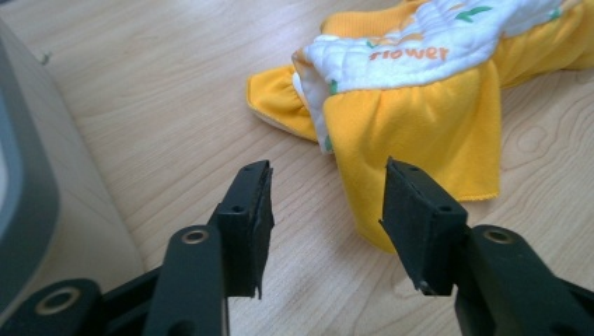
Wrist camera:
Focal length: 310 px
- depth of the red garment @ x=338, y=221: Not visible
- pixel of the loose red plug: Not visible
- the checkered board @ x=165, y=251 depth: Not visible
